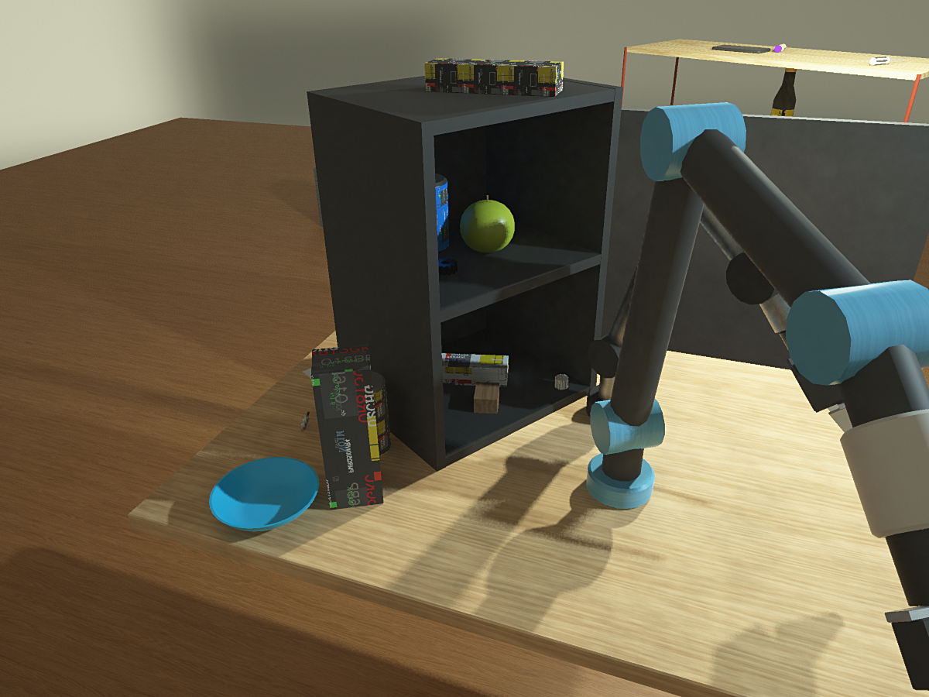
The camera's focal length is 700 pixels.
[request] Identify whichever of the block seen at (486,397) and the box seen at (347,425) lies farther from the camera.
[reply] block
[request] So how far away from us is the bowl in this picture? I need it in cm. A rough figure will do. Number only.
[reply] 98
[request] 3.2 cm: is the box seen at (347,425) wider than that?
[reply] Yes.
